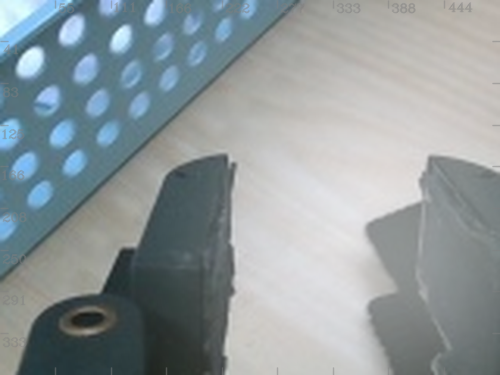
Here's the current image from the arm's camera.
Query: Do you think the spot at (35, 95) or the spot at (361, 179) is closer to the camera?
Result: spot at (35, 95)
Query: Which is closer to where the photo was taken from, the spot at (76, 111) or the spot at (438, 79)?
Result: spot at (76, 111)
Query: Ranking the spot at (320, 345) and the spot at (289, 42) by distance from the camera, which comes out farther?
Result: spot at (289, 42)
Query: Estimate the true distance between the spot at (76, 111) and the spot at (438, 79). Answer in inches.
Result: 5.4
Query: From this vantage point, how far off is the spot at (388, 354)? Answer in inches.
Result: 7.6
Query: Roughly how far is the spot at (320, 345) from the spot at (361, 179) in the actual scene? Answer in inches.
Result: 2.4
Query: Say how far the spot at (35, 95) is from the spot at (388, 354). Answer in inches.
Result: 4.8
